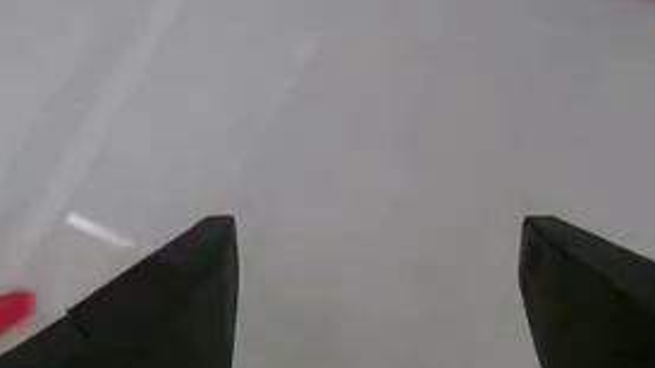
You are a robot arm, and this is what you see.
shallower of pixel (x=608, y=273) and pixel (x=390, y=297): pixel (x=608, y=273)
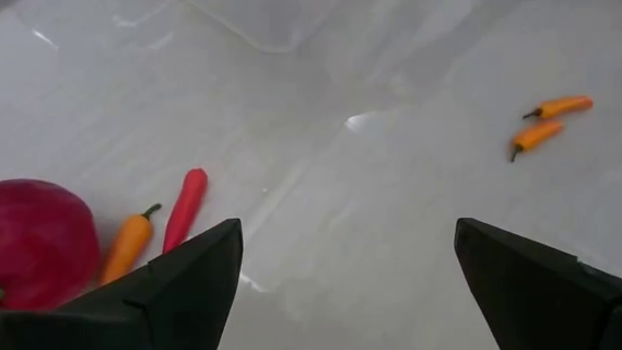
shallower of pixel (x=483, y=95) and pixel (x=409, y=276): pixel (x=409, y=276)
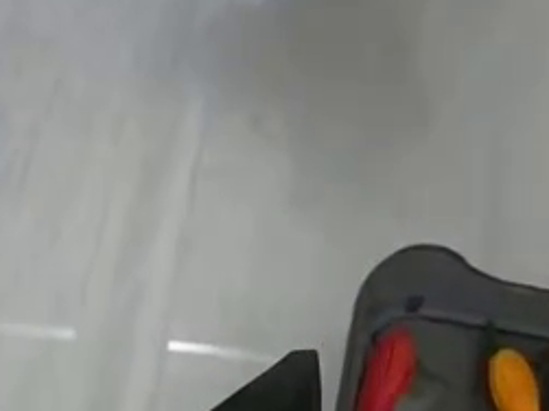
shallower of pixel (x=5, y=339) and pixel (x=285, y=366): pixel (x=285, y=366)
